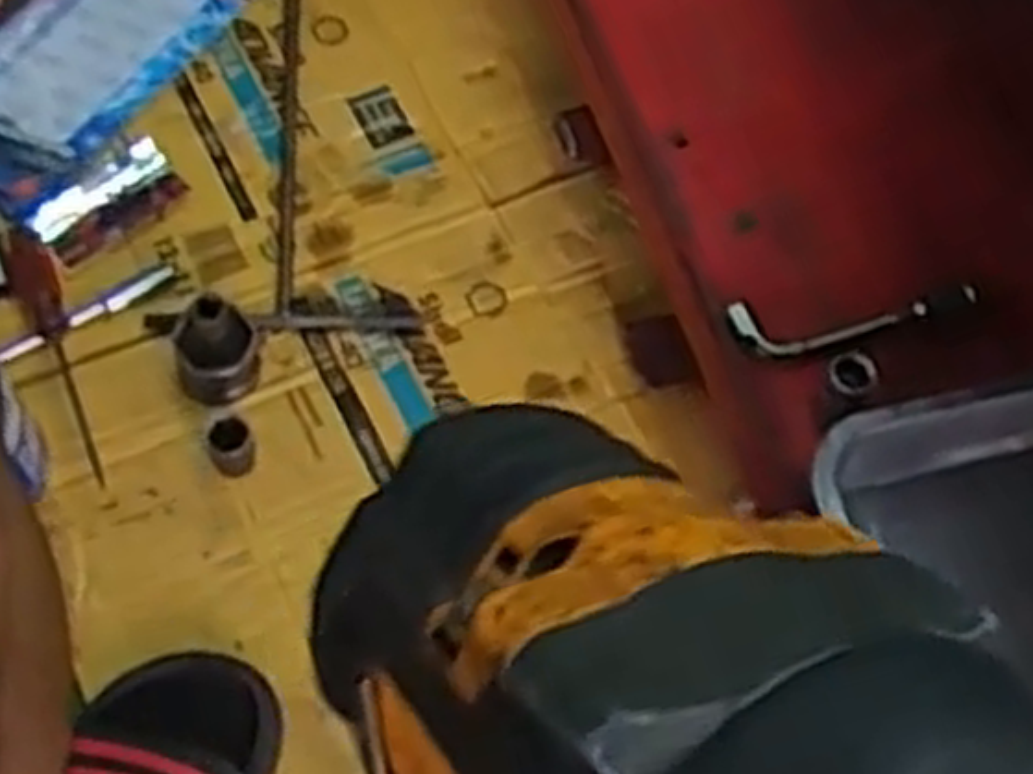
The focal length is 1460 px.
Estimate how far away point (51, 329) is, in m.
0.93
